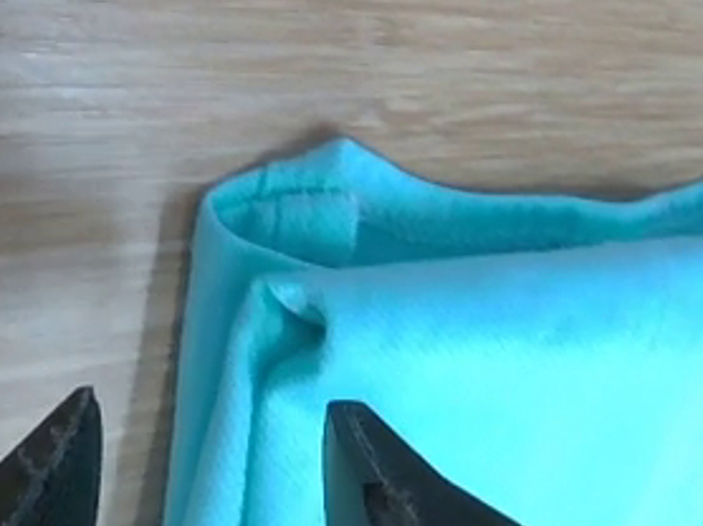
From the viewpoint of this photo, point [499, 180] is 0.22 m away.
Looking through the camera, point [102, 231] is about 0.16 m away.
Of point [491, 266] and point [59, 484], the more remote from the camera is point [491, 266].
The vector from point [140, 330] to point [59, 484] has a length of 0.07 m.
From the look of it, point [140, 330] is 0.17 m from the camera.
The estimated depth of point [299, 251] from the camera is 0.18 m.
Point [544, 403] sits 0.22 m from the camera.
